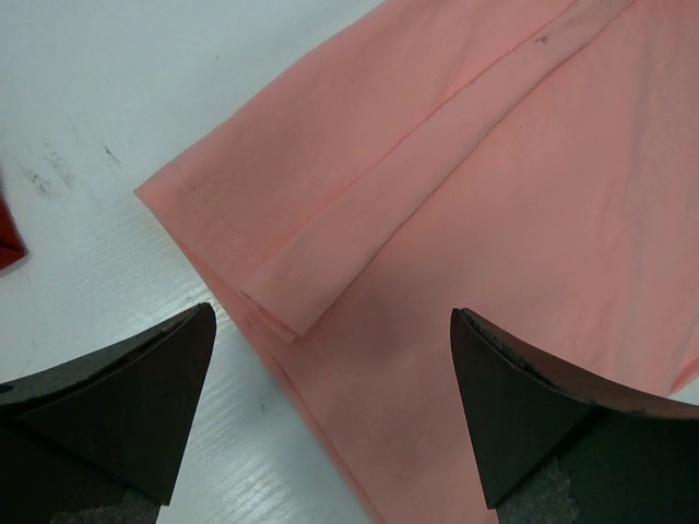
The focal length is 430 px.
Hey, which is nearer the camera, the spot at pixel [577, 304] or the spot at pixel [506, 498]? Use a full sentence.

Of the spot at pixel [577, 304] and the spot at pixel [506, 498], the shallower in depth is the spot at pixel [506, 498].

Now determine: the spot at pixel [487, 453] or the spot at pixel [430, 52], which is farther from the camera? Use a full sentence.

Between the spot at pixel [487, 453] and the spot at pixel [430, 52], the more distant from the lens is the spot at pixel [430, 52].

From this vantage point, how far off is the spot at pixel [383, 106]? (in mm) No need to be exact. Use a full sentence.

The z-distance from the camera to the spot at pixel [383, 106] is 242 mm.

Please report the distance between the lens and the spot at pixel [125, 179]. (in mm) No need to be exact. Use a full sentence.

The camera sees the spot at pixel [125, 179] at a depth of 230 mm.

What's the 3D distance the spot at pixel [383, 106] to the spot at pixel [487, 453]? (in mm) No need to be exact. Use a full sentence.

The distance of the spot at pixel [383, 106] from the spot at pixel [487, 453] is about 191 mm.

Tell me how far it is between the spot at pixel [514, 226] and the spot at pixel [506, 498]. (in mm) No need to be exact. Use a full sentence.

The spot at pixel [514, 226] and the spot at pixel [506, 498] are 182 mm apart.

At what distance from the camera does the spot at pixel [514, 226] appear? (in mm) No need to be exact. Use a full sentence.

From the viewpoint of this photo, the spot at pixel [514, 226] is 252 mm away.

